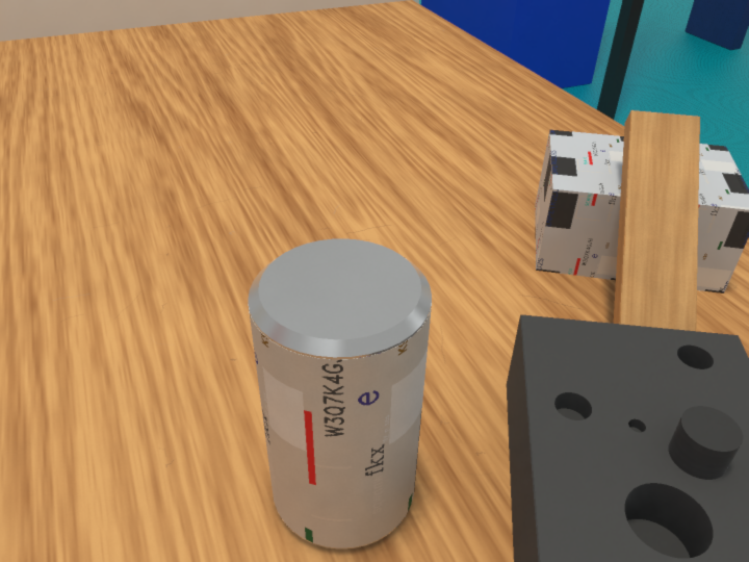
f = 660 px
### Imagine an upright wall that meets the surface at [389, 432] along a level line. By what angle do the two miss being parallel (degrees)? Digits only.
0

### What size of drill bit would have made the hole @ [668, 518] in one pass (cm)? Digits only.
3.1

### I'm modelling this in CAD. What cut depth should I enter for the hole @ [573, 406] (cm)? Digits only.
1.1

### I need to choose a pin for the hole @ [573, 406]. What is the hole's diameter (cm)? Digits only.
1.6

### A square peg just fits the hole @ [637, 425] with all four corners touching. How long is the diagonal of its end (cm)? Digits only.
0.7

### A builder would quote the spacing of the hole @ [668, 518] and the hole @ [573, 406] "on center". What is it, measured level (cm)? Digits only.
5.8

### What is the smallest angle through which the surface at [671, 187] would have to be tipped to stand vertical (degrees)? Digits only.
55

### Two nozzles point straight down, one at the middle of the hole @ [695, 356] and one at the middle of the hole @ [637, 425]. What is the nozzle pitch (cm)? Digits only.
5.8

